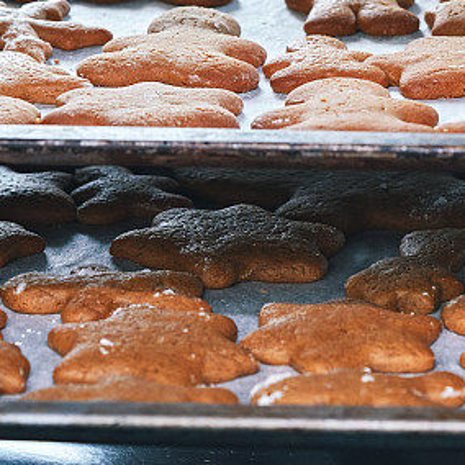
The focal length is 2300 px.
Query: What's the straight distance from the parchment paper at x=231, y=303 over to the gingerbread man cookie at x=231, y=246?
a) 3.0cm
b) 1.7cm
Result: a
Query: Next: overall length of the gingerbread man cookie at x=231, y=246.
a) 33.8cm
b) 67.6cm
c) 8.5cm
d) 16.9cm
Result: c
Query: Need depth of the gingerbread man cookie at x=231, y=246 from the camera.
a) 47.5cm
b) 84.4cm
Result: b
